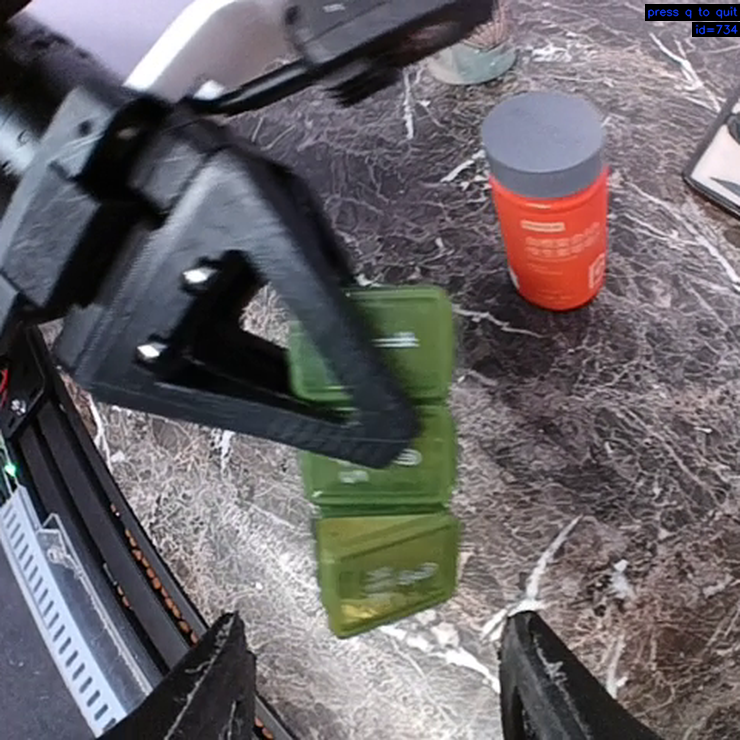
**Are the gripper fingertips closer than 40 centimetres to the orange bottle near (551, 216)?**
Yes

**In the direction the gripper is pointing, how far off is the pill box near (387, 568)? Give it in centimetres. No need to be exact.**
~4 centimetres

